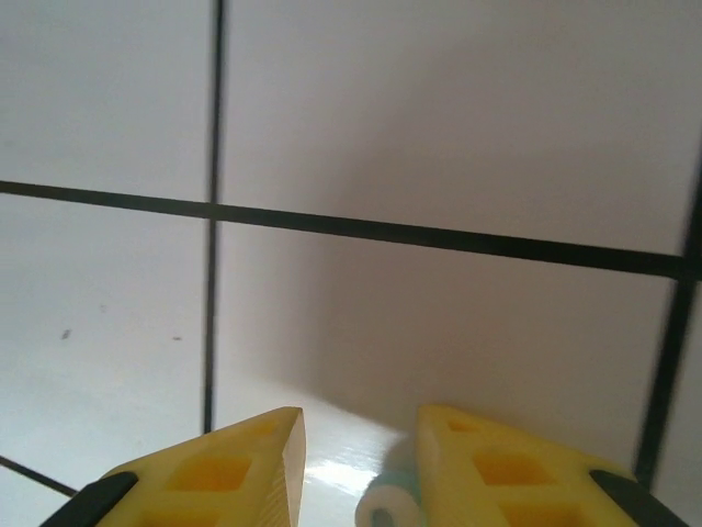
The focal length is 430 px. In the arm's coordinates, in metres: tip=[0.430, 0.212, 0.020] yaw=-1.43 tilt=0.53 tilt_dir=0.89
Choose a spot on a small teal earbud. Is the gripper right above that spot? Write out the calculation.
Small teal earbud: pixel (386, 509)
Where the gripper would land: (371, 415)
Gap right in the image ≈ 0.004 m
Gap up in the image ≈ -0.022 m
Image right, in the arm's axes = (cos(yaw), sin(yaw)) = (cos(-1.43), sin(-1.43)) = (0.140, -0.990)
Image up, in the arm's axes = (-sin(yaw), cos(yaw)) = (0.990, 0.140)
Move = gap right × image right + gap up × image up = 0.004 × (0.140, -0.990) + (-0.022) × (0.990, 0.140) = (-0.021, -0.007) m
Goal = tip + move = (0.430, 0.212) + (-0.021, -0.007) = (0.409, 0.205) m
Length of the move = √((-0.021)² + (-0.007)²) = 0.022 m
Lined up (within 0.02 m)? 0.022 ≥ 0.02, so no
